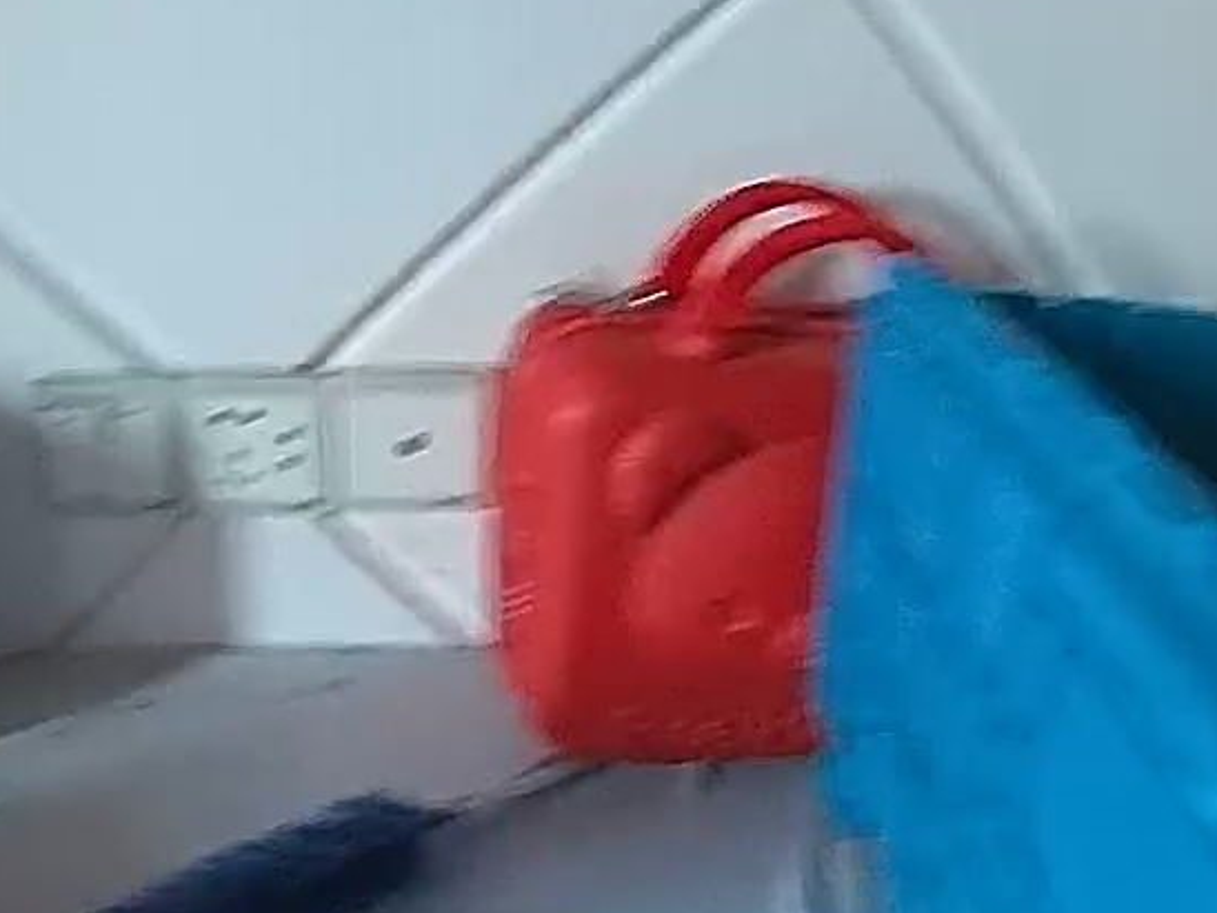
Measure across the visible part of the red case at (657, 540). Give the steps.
True size: about 29.3 cm
Opposite edges: (612, 762), (729, 194)
Size in pixels = sqrt((729 - 612)^2 + (762 - 194)^2) = 580 px
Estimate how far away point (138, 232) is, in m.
0.664
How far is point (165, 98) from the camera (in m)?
0.629
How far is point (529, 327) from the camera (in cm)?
65.2
